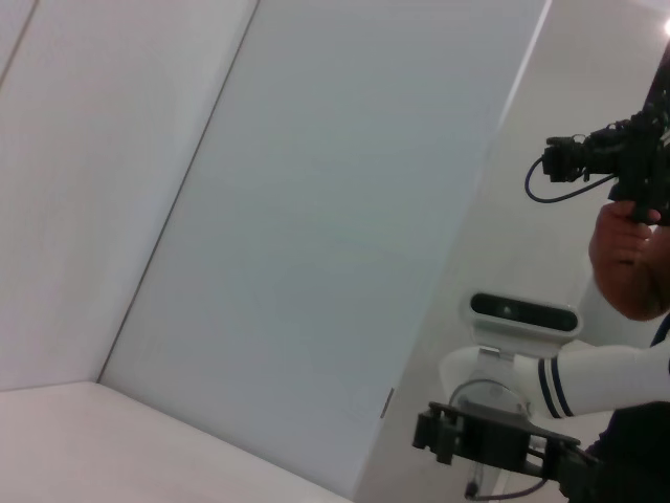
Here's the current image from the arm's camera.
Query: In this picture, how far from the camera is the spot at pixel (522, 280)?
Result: 1969 mm.
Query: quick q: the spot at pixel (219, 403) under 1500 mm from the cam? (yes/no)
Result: Yes.
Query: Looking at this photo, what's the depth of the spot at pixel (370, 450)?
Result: 887 mm.
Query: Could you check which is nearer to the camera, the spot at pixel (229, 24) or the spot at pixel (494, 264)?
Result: The spot at pixel (229, 24).
